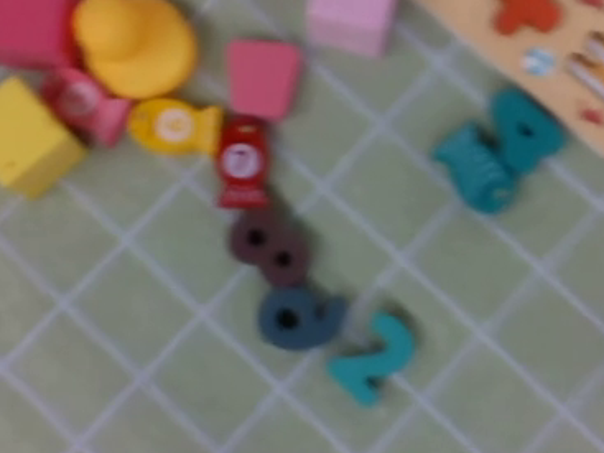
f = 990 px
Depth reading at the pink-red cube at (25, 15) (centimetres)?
43.3 centimetres
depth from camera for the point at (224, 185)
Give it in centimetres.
44.9 centimetres
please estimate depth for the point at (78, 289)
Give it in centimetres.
45.3 centimetres
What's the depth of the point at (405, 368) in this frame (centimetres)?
44.6 centimetres
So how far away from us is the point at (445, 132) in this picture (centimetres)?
46.4 centimetres
